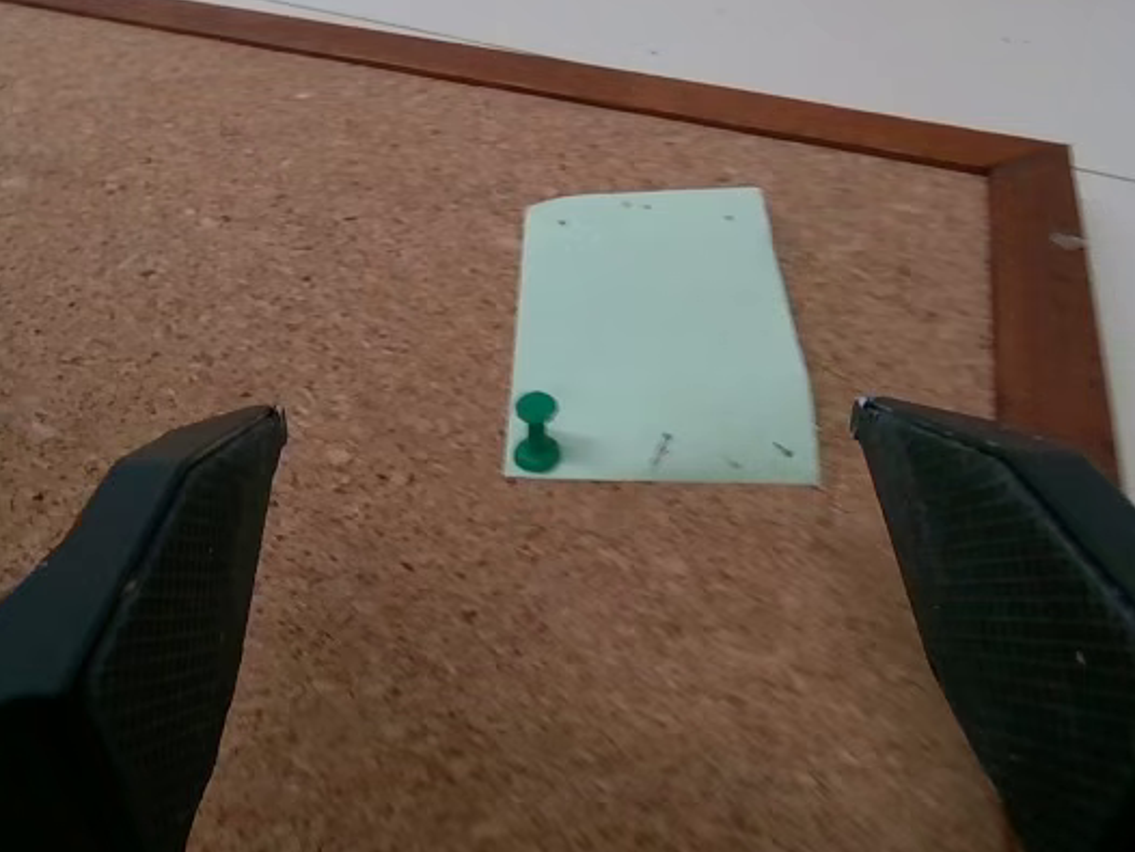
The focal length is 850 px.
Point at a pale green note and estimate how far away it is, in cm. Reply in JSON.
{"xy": [652, 322], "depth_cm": 16.6}
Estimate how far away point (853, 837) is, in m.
0.101
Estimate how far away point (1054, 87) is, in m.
0.254
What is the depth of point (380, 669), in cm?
11.7
